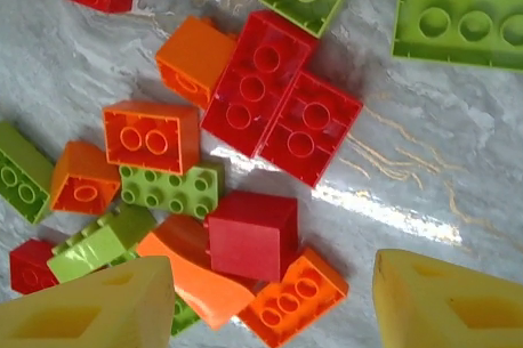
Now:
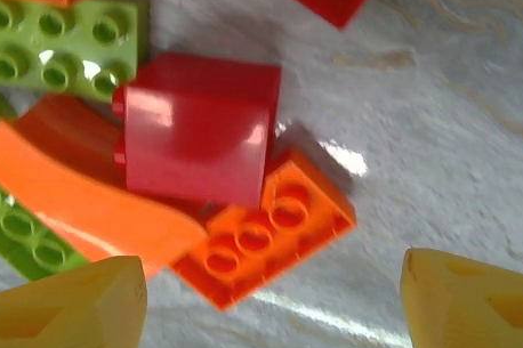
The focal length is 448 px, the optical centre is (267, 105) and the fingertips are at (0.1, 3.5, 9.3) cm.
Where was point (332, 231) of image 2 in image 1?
[334, 299]
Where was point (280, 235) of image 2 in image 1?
[304, 301]
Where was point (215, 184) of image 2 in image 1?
[255, 268]
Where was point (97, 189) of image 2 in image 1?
[196, 269]
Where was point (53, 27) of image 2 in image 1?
[175, 181]
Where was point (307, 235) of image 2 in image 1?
[322, 302]
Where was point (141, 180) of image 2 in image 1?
[218, 264]
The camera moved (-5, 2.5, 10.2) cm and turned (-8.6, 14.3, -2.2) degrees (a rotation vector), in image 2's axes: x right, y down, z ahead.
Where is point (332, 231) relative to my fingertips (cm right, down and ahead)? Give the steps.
Same point in image 1: (334, 299)
Lens distortion: small
Without the rotation = (334, 299) rotated by (8.6, -14.3, 2.2) degrees = (215, 223)
Disparity in x = 215 - 332 = -117 px
Pixels from centre = 215 - 267 = -52 px
Depth = (focal length × move right - pixels from centre × move ahead) / disparity = (448 × (-5) - (-52) × 10.2) / (-117) = (-2240 - (-530.4)) / (-117) = -1709.6 / (-117) = 14.6 cm
Right of the camera = (x - centre x) × depth / focal length = (332 - 267) × 14.6 / 448 = 2.1 cm
Down from the camera = (y - centre y) × depth / focal length = (231 - 105) × 14.6 / 448 = 4.1 cm
From the fingertips = (right, down, depth) - fingertips = (2.1, 4.1, 14.6) - (0.1, 3.5, 9.3) = (2.0, 0.6, 5.3) cm
If I closed now, would that point be between the fingertips? no
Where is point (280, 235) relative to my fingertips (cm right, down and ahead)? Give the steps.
Same point in image 1: (304, 301)
Lens distortion: small
Without the rotation = (304, 301) rotated by (8.6, -14.3, 2.2) degrees = (186, 226)
Disparity in x = 186 - 280 = -94 px
Pixels from centre = 186 - 267 = -81 px
Depth = (focal length × move right - pixels from centre × move ahead) / disparity = (448 × (-5) - (-81) × 10.2) / (-94) = (-2240 - (-826.2)) / (-94) = -1413.8 / (-94) = 15.0 cm
Right of the camera = (x - centre x) × depth / focal length = (280 - 267) × 15.0 / 448 = 0.4 cm
Down from the camera = (y - centre y) × depth / focal length = (235 - 105) × 15.0 / 448 = 4.4 cm
From the fingertips = (right, down, depth) - fingertips = (0.4, 4.4, 15.0) - (0.1, 3.5, 9.3) = (0.3, 0.9, 5.7) cm
If I closed now, would that point be between the fingertips? no
